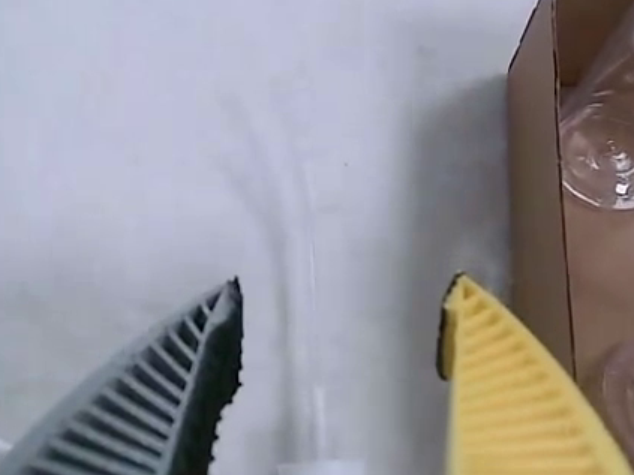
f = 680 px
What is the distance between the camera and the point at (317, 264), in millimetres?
212 mm or so.

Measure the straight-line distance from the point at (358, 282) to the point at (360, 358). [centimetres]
2.3 cm

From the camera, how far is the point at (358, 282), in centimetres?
It's 21.0 cm away.

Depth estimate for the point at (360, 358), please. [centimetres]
The depth is 20.1 cm.

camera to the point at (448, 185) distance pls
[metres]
The depth is 0.224 m.

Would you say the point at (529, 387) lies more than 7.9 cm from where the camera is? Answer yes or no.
yes

